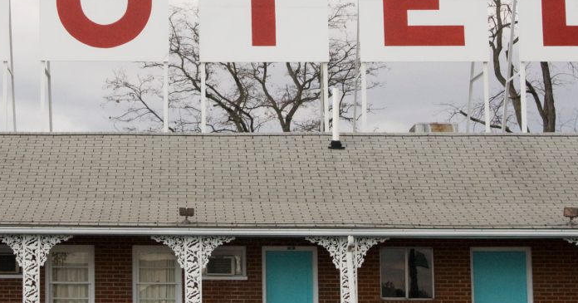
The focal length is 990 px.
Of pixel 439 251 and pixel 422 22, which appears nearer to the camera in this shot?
pixel 439 251

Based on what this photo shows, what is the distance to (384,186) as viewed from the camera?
18.4 meters

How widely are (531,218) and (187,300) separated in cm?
599

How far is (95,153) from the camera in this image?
19228mm

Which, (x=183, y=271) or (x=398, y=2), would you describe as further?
(x=398, y=2)

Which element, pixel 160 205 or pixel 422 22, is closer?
pixel 160 205

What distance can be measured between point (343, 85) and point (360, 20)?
569 inches

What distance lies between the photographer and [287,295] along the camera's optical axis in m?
17.8

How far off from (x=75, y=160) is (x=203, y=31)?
171 inches

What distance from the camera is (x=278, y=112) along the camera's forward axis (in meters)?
35.8

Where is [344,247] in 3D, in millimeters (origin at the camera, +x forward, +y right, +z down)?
(16308, 905, 1579)

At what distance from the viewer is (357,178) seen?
18.7 m

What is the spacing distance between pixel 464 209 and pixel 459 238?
1.85 ft

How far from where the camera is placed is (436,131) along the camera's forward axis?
21344 mm

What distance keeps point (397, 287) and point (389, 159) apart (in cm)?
279

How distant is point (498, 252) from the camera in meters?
18.1

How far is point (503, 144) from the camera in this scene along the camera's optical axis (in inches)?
797

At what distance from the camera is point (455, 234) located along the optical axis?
16397 mm

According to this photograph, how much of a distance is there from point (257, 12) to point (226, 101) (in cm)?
1467

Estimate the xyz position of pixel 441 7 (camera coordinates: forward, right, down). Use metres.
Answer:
(21.81, 3.34, -3.17)

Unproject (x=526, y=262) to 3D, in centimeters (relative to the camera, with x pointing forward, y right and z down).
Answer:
(1807, 429, 201)
